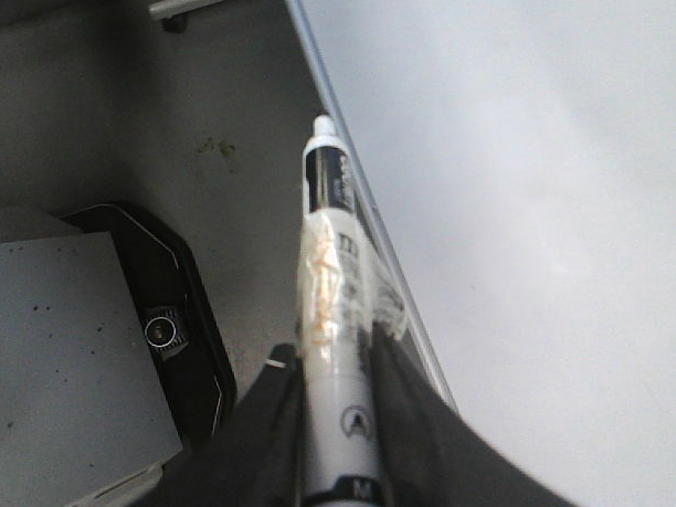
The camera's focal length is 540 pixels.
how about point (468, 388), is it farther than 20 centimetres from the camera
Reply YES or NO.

YES

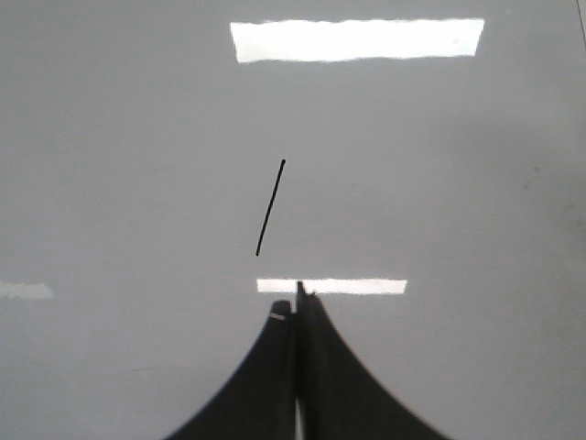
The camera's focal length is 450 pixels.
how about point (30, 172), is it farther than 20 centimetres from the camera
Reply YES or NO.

YES

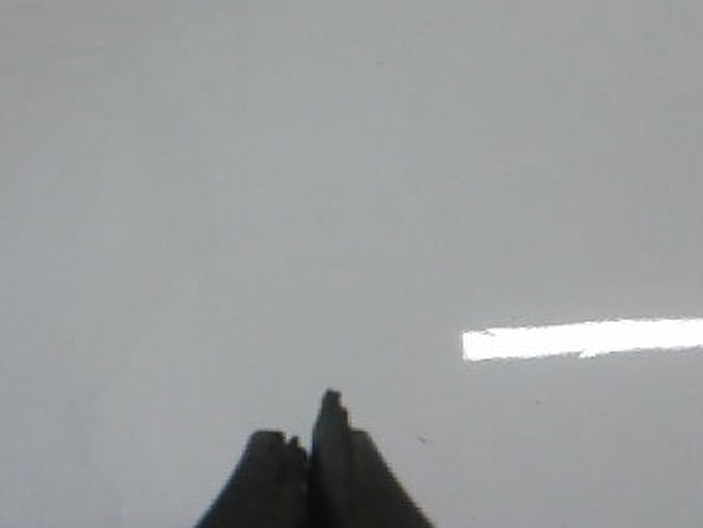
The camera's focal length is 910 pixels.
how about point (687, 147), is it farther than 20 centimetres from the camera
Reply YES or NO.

YES

